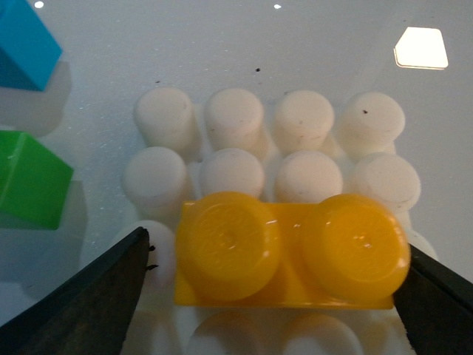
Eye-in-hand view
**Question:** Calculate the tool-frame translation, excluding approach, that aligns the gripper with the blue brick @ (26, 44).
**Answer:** 0.116 meters left; 0.055 meters up

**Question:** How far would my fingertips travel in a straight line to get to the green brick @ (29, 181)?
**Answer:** 0.093 meters

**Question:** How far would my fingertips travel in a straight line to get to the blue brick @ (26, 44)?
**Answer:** 0.155 meters

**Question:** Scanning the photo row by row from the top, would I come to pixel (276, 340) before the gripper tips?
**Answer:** no

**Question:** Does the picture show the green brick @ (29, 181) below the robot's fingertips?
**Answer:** no

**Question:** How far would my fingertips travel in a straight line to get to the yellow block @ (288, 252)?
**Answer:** 0.017 meters

